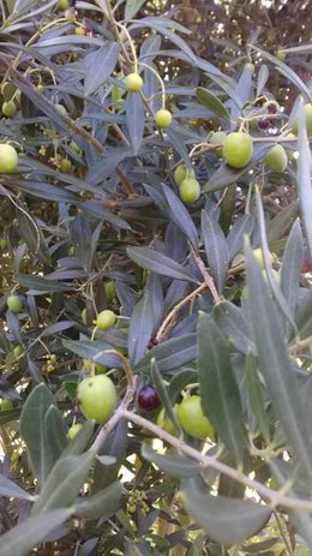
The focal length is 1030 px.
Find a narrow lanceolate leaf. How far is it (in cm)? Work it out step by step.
Location: (220, 387)
Endpoints: (202, 312), (237, 460)
Span in pixels = √((237 − 202)² + (460 − 312)²) = 152 px
Actual span ≈ 5.7 cm
Distance from the camera = focal length × actual span / span in pixels = 1030 × 5.7 / 152 = 38.6 cm
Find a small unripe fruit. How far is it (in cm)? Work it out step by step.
Location: (97, 398)
Endpoints: (94, 376), (100, 422)
Span in pixels = √((100 − 94)² + (422 − 376)²) = 46 px
Actual span ≈ 1.9 cm
Distance from the camera = focal length × actual span / span in pixels = 1030 × 1.9 / 46 = 42.5 cm
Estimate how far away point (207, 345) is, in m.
0.38
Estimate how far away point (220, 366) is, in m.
0.39
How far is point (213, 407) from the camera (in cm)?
38.8
